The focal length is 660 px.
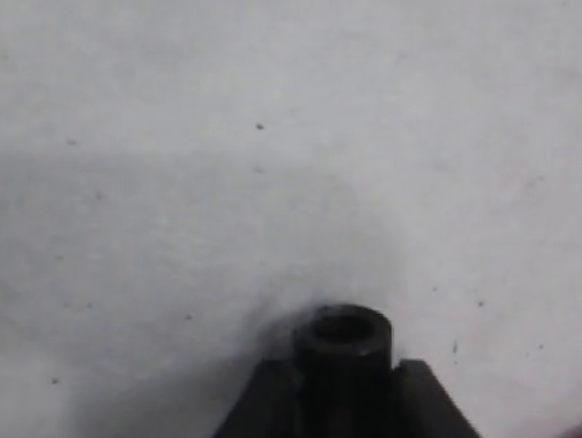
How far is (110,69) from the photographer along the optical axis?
0.319 ft

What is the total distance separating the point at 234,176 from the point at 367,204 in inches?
0.99

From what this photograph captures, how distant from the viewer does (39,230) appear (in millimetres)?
103

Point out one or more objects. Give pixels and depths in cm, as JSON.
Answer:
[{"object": "black sleeve", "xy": [342, 425], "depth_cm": 10.6}]

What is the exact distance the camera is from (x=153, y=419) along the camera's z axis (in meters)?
0.120

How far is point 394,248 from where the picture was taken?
122 millimetres

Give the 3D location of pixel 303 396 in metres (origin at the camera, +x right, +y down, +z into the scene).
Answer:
(0.002, 0.029, 0.108)

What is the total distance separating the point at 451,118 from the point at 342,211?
0.085 ft

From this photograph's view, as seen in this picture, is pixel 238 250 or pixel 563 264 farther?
pixel 563 264

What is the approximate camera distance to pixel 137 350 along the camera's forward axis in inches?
4.52

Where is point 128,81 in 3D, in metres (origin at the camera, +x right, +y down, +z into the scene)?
(-0.024, -0.020, 0.099)

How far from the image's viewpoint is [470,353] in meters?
0.137

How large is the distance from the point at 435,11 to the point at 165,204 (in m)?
0.055

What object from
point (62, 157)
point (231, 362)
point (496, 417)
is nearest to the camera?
point (62, 157)

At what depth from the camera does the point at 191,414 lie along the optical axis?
0.401ft

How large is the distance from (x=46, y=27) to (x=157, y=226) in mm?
33

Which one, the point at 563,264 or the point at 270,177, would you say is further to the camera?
the point at 563,264

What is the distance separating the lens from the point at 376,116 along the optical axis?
112 mm
